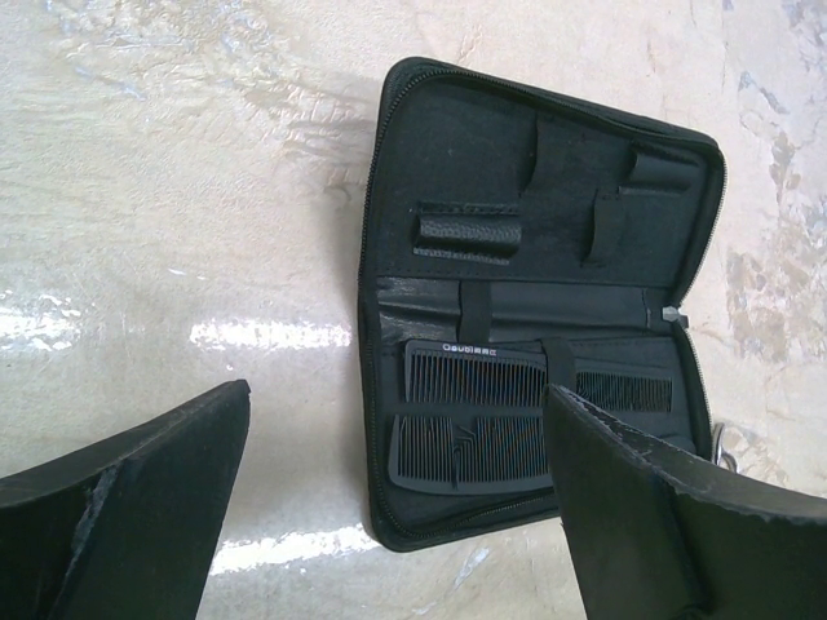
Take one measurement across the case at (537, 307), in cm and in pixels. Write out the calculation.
Actual size ≈ 20.2 cm
Edge pixels: (526, 522), (549, 93)
Size in the image = √((549 − 526)² + (522 − 93)²) = 430 px
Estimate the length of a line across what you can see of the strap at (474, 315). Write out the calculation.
Actual size ≈ 3.0 cm
Edge pixels: (474, 280), (474, 342)
Size in the image = 342 − 280 = 62 px
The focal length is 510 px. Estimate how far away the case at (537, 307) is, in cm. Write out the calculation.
Depth = focal length × actual size / size in the image = 510 × 20.2 / 430 = 24.0 cm
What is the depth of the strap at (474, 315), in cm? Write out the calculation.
Depth = focal length × actual size / size in the image = 510 × 3.0 / 62 = 24.7 cm
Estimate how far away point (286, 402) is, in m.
0.208
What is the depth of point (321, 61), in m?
0.239
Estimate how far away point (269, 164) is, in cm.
22.0
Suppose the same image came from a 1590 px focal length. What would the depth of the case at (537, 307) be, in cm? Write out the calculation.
Depth = focal length × actual size / size in the image = 1590 × 20.2 / 430 = 74.7 cm
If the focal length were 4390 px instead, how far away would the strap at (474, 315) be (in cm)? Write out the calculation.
Depth = focal length × actual size / size in the image = 4390 × 3.0 / 62 = 212.4 cm
